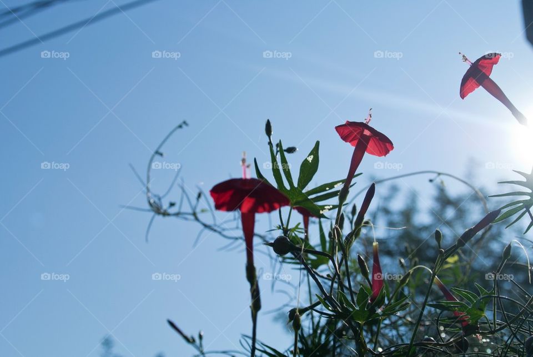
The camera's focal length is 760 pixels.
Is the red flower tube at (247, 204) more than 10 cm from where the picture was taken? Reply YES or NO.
YES.

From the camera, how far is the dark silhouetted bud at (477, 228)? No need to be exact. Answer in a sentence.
From where the picture was taken, the dark silhouetted bud at (477, 228) is about 28 cm away.

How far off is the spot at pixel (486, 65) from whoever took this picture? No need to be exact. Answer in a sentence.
The camera is separated from the spot at pixel (486, 65) by 30 cm.

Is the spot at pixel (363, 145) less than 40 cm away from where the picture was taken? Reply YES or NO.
YES.

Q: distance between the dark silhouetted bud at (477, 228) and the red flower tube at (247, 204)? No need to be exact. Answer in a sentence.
The direct distance between the dark silhouetted bud at (477, 228) and the red flower tube at (247, 204) works out to 9 cm.

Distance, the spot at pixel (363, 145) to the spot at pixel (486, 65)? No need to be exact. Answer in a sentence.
Measured in 3D, the distance from the spot at pixel (363, 145) to the spot at pixel (486, 65) is 6 cm.

